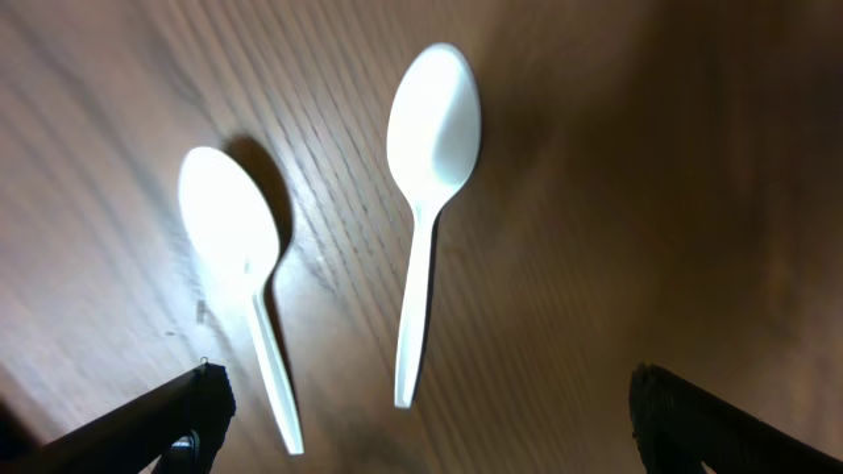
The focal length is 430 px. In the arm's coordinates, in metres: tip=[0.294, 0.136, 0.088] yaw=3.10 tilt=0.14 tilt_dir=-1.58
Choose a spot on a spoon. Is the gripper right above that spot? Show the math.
Spoon: at (435, 116)
Going straight down, the gripper lands at: (424, 244)
Error right in the image ≈ 0.004 m
Error up in the image ≈ 0.055 m
Image right, in the arm's axes = (cos(yaw), sin(yaw)) = (cos(3.10), sin(3.10)) = (-0.999, 0.042)
Image up, in the arm's axes = (-sin(yaw), cos(yaw)) = (-0.042, -0.999)
Move = error right × image right + error up × image up = 0.004 × (-0.999, 0.042) + 0.055 × (-0.042, -0.999) = (-0.006, -0.055) m
New position = tip + move = (0.294, 0.136) + (-0.006, -0.055) = (0.288, 0.081) m
Distance to move = √((-0.006)² + (-0.055)²) = 0.055 m
Lined up (within 0.02 m)? 0.055 ≥ 0.02, so no
